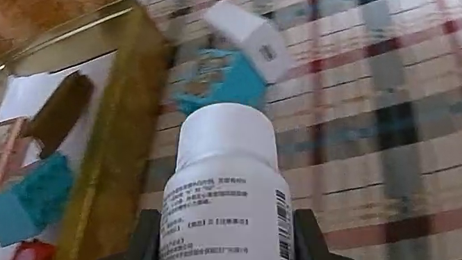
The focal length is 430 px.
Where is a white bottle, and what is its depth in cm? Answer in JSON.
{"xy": [227, 255], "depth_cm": 8.9}
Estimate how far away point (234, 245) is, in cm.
9.1
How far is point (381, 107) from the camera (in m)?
0.20
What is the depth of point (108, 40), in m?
0.36
